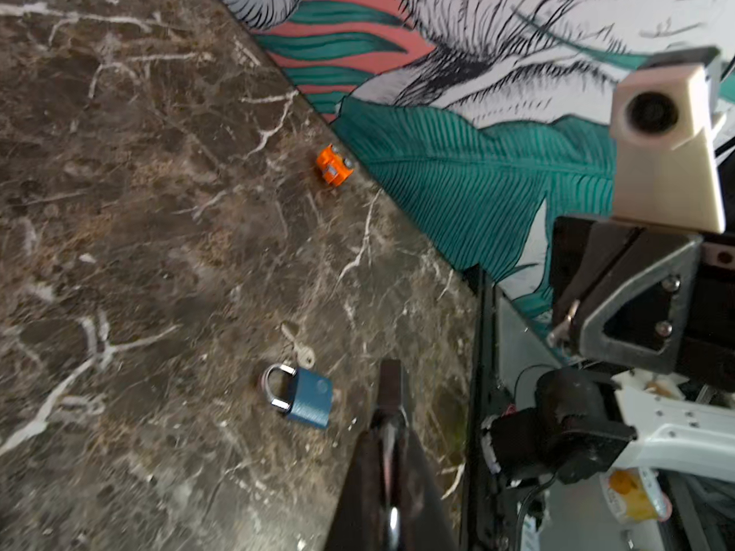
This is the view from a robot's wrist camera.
Is `depth(the small key near (306, 355)) - depth(the silver shackle near (390, 518))` negative or positive?
Answer: Positive
If the gripper always grabs whichever remaining object is closest to the camera, would it grab the small key near (306, 355) later than the silver shackle near (390, 518)?
Answer: Yes
